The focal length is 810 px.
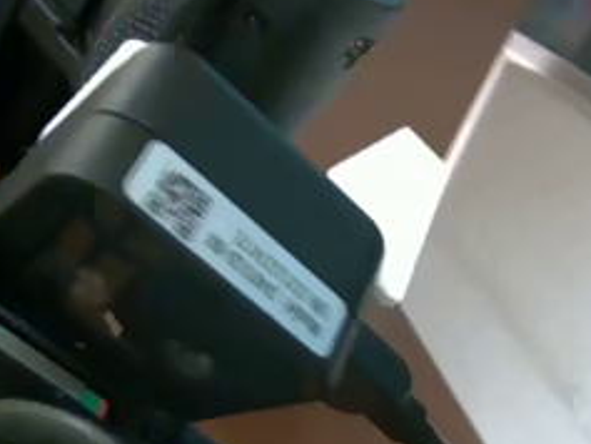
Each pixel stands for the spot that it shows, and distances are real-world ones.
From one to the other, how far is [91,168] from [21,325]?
0.154ft

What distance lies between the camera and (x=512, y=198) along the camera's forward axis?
1.009 metres

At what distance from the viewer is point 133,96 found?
10.5 centimetres

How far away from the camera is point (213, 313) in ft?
0.354

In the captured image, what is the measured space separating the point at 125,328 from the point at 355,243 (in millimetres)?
37

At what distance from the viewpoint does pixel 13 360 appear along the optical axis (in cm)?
13.1

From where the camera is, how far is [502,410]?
92.5 cm

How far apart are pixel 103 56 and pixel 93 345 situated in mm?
71

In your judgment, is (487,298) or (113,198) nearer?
(113,198)

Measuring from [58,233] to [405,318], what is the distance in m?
1.069

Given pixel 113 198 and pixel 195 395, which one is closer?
pixel 113 198

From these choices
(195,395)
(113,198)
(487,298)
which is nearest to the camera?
(113,198)

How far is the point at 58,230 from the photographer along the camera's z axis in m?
0.109

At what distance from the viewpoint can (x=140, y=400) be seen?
0.138m

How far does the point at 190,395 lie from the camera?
0.128 m

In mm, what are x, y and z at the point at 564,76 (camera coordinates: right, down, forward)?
(316, -170, 998)

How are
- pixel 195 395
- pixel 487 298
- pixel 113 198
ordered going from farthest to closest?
pixel 487 298
pixel 195 395
pixel 113 198

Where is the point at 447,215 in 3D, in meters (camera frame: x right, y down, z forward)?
(0.206, -0.006, 1.131)

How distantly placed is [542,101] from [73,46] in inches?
35.13

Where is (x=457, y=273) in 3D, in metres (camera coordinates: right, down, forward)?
(0.210, 0.069, 1.073)

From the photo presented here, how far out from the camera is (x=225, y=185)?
10.3cm

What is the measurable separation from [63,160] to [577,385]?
2.677 feet
